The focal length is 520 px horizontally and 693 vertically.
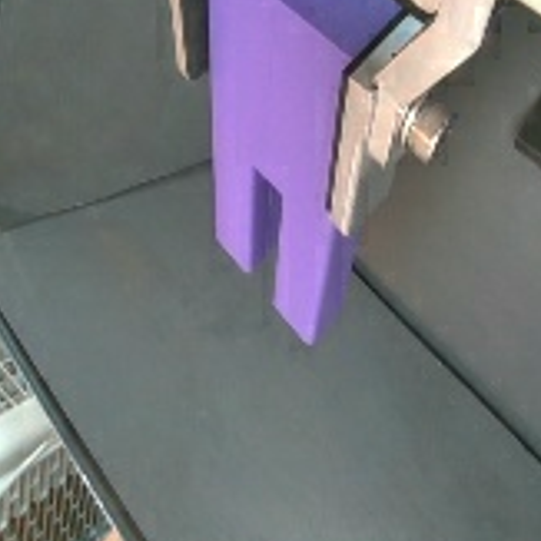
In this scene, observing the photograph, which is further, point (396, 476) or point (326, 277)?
point (396, 476)

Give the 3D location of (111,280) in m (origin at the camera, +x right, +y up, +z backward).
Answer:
(-0.122, -0.005, -0.394)

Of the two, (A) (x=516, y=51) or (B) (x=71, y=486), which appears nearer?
(A) (x=516, y=51)

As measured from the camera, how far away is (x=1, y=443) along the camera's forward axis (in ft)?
2.572

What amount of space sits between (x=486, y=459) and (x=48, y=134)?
13.90 inches

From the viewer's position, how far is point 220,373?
14.51 inches

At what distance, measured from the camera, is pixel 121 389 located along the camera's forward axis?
36.9 cm

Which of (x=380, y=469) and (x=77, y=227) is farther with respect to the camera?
(x=77, y=227)

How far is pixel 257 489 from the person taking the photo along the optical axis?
34.5 cm

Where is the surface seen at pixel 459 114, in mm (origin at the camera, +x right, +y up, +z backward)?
(123, 76, -335)

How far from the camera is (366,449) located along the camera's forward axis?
1.142 ft

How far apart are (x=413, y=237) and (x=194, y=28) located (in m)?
0.254

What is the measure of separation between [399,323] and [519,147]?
0.405 ft

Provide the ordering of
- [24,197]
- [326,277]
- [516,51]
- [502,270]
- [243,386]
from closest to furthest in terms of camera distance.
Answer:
1. [326,277]
2. [516,51]
3. [502,270]
4. [243,386]
5. [24,197]

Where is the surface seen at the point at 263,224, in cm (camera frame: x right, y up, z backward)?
(-0.3, 1.3, -19.2)

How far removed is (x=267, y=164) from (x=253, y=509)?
0.231 m

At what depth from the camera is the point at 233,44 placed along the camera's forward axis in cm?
14.1

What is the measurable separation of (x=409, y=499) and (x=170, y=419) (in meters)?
0.161

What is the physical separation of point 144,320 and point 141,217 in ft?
0.214

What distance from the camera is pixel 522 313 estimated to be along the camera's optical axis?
337 mm

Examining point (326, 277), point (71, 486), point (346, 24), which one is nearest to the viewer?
point (346, 24)

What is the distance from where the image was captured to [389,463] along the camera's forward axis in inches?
13.59

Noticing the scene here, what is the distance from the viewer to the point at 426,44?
9.8cm
